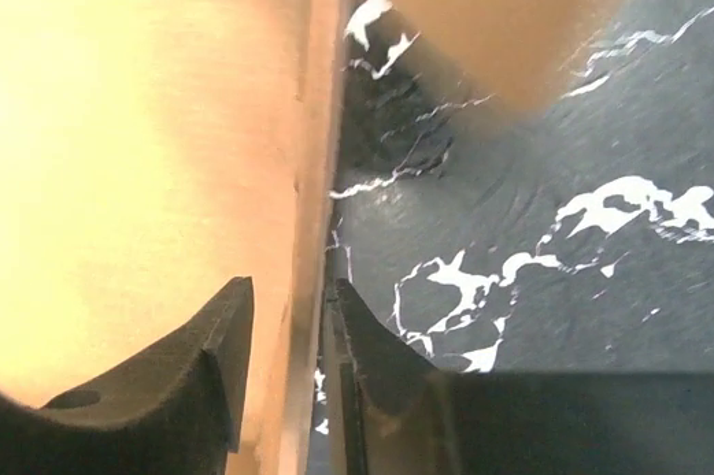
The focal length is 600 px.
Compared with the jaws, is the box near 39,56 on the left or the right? left
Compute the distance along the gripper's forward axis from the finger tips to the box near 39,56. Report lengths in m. 0.073m
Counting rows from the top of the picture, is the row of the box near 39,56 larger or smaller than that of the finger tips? smaller
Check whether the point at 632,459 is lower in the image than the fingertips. yes
